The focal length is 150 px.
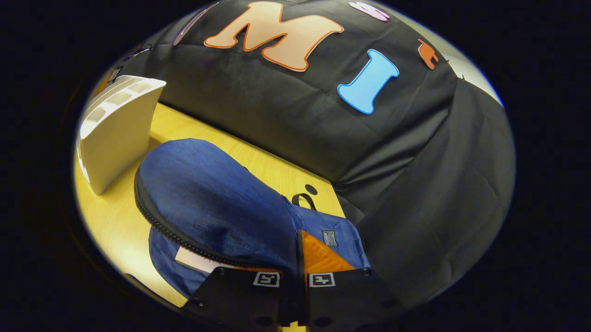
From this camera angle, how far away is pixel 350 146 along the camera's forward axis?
1.771 feet

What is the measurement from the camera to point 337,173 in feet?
2.04

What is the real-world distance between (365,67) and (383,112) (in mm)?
208

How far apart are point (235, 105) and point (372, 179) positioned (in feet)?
2.26

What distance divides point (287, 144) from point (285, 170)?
10.9 centimetres

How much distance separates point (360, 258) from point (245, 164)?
0.41m

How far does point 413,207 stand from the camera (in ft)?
1.73

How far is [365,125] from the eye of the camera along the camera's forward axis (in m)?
0.48

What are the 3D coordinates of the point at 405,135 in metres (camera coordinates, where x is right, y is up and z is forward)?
(0.494, 0.174, 0.515)

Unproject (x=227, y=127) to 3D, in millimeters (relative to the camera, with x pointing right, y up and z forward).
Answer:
(-247, 171, 472)

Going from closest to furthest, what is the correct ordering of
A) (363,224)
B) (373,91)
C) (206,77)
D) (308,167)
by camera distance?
(206,77) < (373,91) < (308,167) < (363,224)

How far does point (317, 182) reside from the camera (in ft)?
1.96

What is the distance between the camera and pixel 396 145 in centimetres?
54.4

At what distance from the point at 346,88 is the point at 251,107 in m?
0.32

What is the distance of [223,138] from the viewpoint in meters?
0.45

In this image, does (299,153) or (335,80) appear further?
(299,153)

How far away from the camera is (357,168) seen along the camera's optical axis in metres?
0.61

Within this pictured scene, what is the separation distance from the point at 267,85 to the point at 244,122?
0.16m

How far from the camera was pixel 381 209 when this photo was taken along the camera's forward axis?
690 millimetres

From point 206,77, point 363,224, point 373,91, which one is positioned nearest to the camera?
point 206,77

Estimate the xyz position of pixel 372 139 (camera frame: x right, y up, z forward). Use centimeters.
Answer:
(30.3, 13.9, 52.1)

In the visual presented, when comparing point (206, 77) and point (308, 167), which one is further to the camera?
point (308, 167)

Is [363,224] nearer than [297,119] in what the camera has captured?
No
